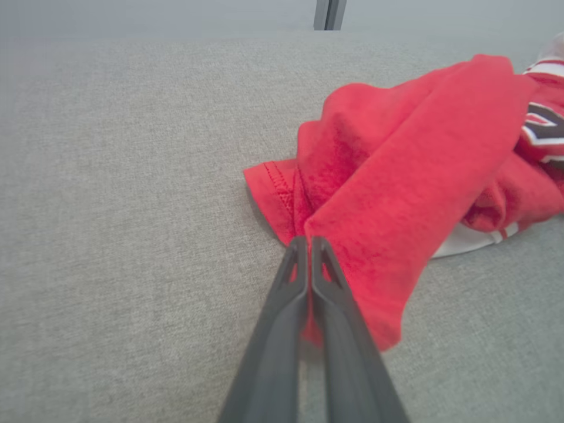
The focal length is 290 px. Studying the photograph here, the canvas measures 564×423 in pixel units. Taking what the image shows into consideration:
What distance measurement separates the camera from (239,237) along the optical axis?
0.15 m

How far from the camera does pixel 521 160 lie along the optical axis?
0.404 feet

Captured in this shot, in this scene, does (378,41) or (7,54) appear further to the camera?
(378,41)

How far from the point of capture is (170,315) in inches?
5.08

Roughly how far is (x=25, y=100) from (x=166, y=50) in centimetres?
11.8

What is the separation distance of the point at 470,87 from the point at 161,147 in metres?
0.17

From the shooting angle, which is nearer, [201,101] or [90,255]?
[90,255]

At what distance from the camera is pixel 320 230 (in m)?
0.11

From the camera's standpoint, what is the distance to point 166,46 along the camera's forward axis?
282 millimetres

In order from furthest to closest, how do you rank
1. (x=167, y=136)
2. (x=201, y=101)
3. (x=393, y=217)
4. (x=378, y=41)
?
1. (x=378, y=41)
2. (x=201, y=101)
3. (x=167, y=136)
4. (x=393, y=217)

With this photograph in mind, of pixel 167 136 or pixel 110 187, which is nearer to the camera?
pixel 110 187

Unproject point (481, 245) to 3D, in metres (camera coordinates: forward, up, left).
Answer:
(0.158, -0.020, -0.118)

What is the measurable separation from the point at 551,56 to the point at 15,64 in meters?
0.41

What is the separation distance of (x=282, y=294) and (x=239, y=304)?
63 millimetres

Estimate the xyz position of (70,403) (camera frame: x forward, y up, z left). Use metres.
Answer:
(0.109, -0.072, 0.079)

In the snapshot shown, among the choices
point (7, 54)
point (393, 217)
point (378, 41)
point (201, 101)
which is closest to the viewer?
point (393, 217)

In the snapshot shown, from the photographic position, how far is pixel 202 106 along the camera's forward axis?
21.8cm

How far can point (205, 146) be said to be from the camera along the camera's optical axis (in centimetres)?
19.2

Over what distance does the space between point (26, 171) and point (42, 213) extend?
0.117 ft

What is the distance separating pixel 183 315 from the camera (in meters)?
0.13

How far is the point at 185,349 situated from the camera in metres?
0.12

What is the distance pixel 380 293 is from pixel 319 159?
0.222 feet

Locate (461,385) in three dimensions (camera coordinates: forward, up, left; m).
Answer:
(0.121, -0.081, -0.083)
